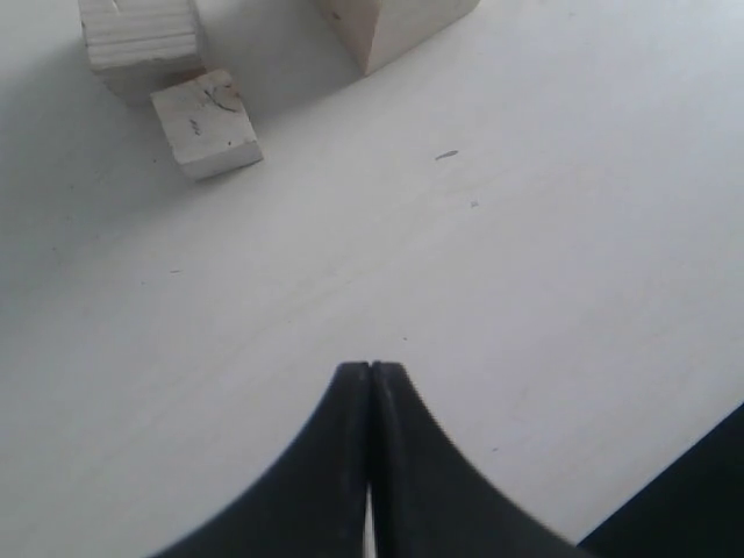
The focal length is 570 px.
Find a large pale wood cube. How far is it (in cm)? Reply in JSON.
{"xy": [143, 43], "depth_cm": 27.1}
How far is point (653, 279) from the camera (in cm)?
33.5
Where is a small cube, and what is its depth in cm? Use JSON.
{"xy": [202, 115], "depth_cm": 28.1}
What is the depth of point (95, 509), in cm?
29.8
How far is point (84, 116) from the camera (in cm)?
31.4
